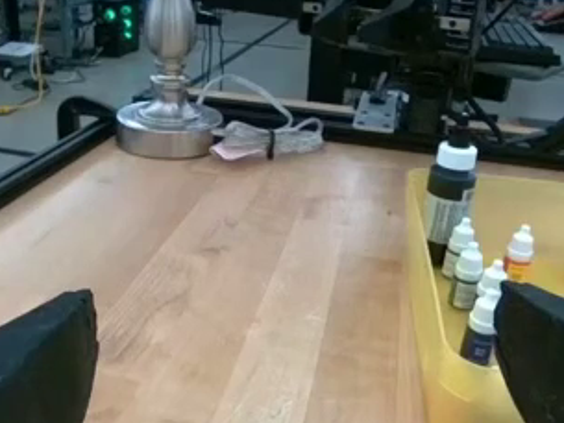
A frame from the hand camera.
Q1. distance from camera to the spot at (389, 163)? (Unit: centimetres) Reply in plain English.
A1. Maybe 70.4 centimetres.

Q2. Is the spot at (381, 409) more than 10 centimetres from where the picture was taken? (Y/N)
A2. Y

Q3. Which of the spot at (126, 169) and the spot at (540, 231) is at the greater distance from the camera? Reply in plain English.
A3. The spot at (126, 169) sits farther back.

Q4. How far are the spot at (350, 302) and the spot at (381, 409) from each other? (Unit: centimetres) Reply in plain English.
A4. Around 10.2 centimetres, point to point.

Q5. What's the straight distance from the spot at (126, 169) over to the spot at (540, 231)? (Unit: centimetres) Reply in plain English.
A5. Close to 40.2 centimetres.

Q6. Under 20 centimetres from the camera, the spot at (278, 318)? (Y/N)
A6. N

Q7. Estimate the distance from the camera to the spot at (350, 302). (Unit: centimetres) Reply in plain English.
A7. 43.5 centimetres.

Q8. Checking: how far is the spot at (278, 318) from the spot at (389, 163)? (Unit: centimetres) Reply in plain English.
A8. Roughly 34.5 centimetres.

